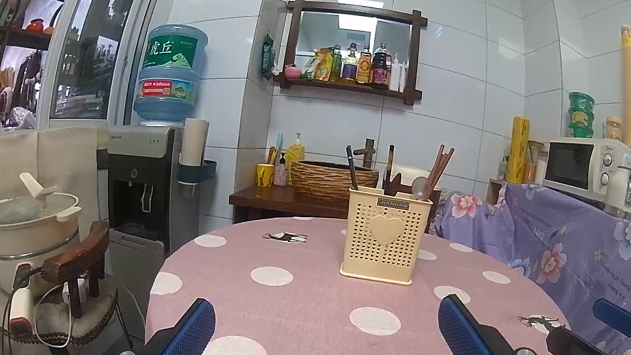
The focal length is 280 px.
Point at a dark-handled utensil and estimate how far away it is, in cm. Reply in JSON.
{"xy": [352, 167], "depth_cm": 51.0}
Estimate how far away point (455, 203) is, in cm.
104.7
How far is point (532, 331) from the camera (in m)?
0.334
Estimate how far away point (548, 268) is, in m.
0.771
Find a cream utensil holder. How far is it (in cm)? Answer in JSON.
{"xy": [385, 231], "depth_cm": 46.4}
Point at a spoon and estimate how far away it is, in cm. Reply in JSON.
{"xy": [420, 186], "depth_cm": 48.1}
